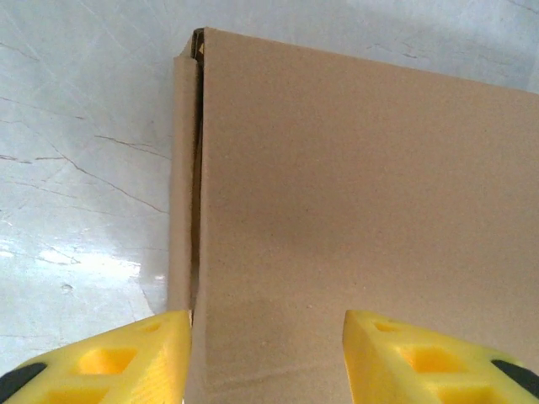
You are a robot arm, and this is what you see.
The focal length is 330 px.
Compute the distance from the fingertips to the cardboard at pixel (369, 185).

roughly 0.065 m

